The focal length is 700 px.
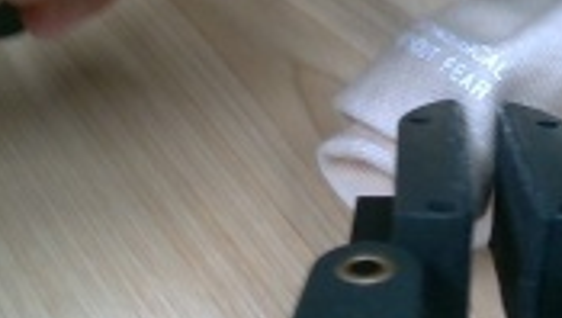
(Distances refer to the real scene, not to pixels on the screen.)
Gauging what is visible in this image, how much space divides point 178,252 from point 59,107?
53 mm

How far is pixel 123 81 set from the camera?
17.7cm

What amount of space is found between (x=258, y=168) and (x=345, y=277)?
0.091m

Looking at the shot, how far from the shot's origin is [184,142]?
0.535 ft

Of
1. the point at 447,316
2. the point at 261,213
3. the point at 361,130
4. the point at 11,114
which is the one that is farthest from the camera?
the point at 11,114

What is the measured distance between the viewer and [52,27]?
14.1 centimetres

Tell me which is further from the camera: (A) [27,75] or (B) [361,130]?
(A) [27,75]

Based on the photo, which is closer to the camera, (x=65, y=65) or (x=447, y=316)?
(x=447, y=316)

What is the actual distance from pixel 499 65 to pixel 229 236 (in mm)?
74

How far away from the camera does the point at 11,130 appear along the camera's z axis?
17.9cm

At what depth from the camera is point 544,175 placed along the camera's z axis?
0.239ft

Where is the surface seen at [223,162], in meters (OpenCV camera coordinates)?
(-0.012, 0.001, 0.158)

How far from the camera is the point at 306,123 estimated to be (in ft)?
0.514

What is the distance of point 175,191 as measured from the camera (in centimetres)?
15.8

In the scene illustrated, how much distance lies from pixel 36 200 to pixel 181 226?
0.036 m

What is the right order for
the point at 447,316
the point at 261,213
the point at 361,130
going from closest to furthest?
1. the point at 447,316
2. the point at 361,130
3. the point at 261,213

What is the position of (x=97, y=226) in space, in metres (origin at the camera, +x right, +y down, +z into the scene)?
(-0.038, 0.014, 0.158)

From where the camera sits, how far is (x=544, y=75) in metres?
0.092

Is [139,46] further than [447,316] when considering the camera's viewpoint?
Yes

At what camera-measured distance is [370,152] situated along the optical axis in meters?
0.102

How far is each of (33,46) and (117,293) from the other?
7.6cm

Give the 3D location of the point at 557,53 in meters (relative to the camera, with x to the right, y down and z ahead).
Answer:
(0.038, -0.015, 0.092)
